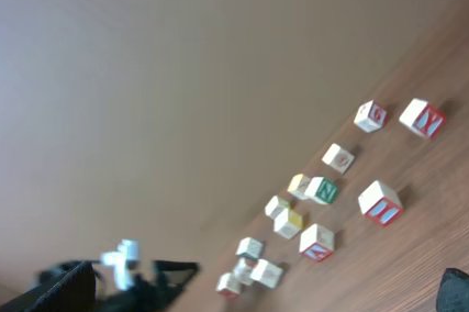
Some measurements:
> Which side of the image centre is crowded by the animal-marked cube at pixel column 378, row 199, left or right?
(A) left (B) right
(B) right
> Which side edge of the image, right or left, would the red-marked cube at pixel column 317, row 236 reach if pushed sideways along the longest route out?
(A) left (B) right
(A) left
